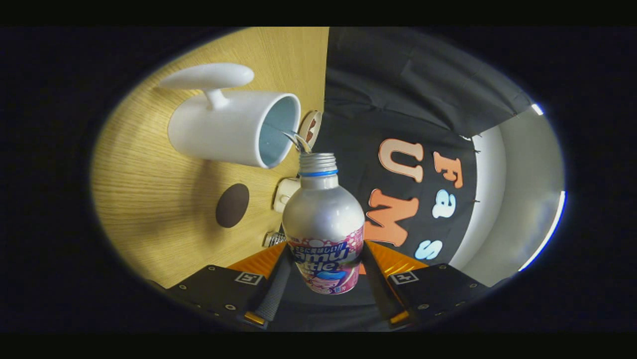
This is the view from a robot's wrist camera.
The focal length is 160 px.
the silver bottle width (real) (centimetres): 6
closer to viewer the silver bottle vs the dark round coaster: silver bottle
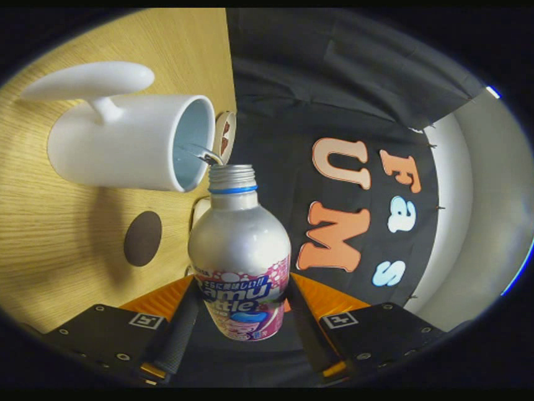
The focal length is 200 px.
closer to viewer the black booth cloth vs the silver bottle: silver bottle
